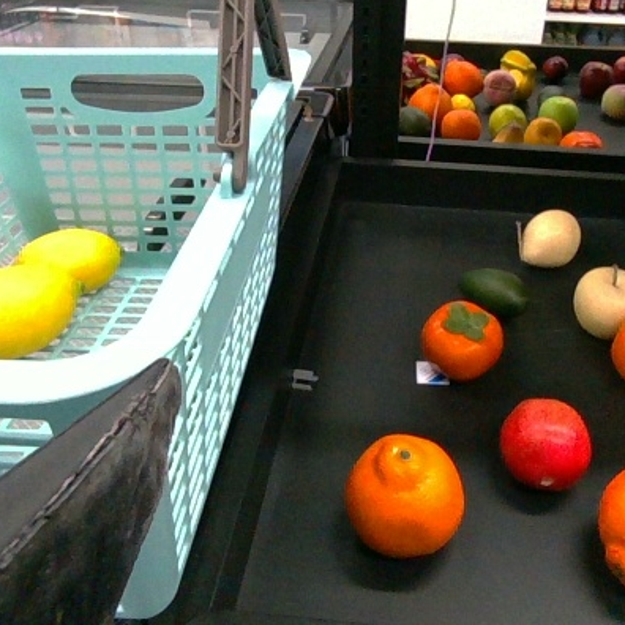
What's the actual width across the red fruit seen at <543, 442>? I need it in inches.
That'd be about 3.2 inches.
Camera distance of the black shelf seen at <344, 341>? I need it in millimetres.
Maybe 732 millimetres.
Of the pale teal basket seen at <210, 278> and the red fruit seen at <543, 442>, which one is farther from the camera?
The red fruit is more distant.
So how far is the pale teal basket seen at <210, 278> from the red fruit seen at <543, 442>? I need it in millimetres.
Looks like 408 millimetres.
